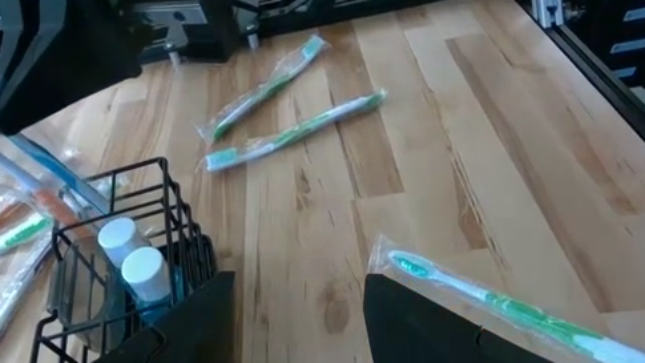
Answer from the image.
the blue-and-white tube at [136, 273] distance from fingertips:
5.2 inches
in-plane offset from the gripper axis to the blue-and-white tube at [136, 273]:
left by 2.9 inches, then down by 1.7 inches
